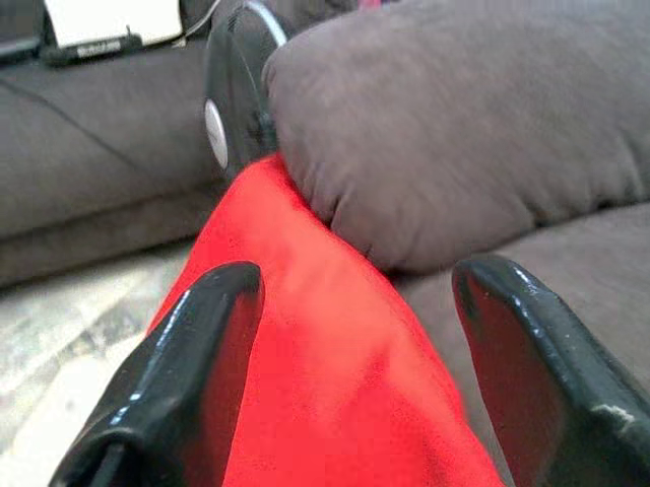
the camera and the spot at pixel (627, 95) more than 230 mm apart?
yes
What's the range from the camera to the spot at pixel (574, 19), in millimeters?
324 mm
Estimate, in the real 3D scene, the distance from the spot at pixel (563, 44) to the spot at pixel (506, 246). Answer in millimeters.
159 mm
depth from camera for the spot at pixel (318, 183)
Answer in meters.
0.298 m
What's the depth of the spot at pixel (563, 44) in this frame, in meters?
0.309 m
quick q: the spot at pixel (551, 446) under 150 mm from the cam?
yes
